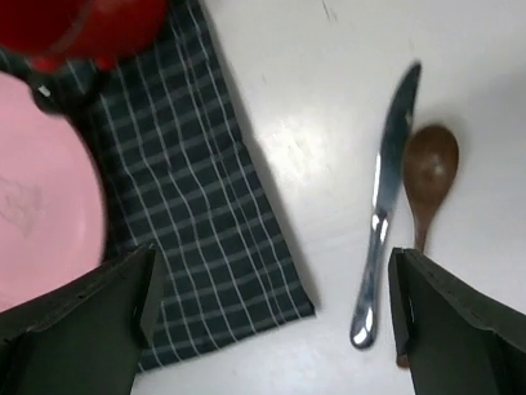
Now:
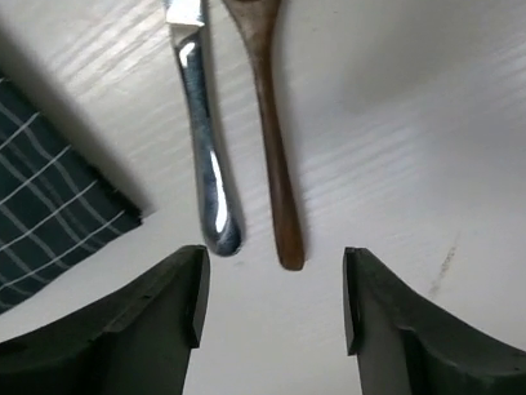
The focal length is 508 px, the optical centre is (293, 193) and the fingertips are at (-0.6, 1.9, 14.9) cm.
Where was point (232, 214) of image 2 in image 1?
[374, 323]
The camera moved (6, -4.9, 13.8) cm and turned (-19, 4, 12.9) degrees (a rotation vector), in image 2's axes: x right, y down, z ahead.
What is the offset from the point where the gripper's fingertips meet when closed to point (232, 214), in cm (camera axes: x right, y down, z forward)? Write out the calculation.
In image 1: (374, 323)
Lens distortion: small
Corrected for the turn = (374, 323) rotated by (19, -4, -12.9) degrees = (344, 136)
Disparity in x = 344 - 232 = 112 px
Pixels from centre = 344 - 293 = 51 px
Depth = (focal length · move right - pixels from centre · move ahead) / disparity = (508 · 6 - 51 · 13.8) / 112 = (3048 - 703.8) / 112 = 2344.2 / 112 = 20.9 cm
Right of the camera = (x - centre x) · depth / focal length = (232 - 293) · 20.9 / 508 = -2.5 cm
Down from the camera = (y - centre y) · depth / focal length = (214 - 193) · 20.9 / 508 = 0.9 cm
Offset = (right, down, depth) - fingertips = (-2.5, 0.9, 20.9) - (-0.6, 1.9, 14.9) = (-1.9, -1.0, 6.0) cm
Would the fingertips close on that exact spot? no
